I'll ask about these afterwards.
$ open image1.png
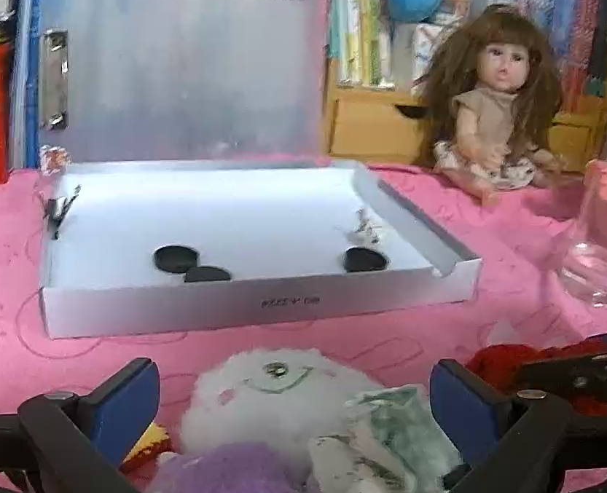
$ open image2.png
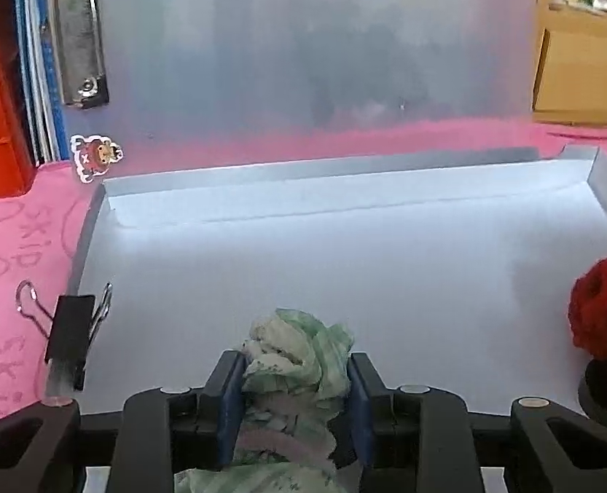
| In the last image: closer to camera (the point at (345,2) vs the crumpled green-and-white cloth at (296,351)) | the crumpled green-and-white cloth at (296,351) |
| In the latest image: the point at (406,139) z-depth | 0.359 meters |
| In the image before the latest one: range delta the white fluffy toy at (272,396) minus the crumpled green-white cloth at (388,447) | 0.066 meters |
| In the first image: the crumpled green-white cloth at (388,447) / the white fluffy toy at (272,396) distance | 0.077 meters |
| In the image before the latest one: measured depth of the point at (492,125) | 0.637 meters |
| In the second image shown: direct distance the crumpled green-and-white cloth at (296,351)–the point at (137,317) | 0.116 meters |
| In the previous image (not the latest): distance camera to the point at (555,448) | 0.078 meters |
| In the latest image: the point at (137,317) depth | 0.233 meters |
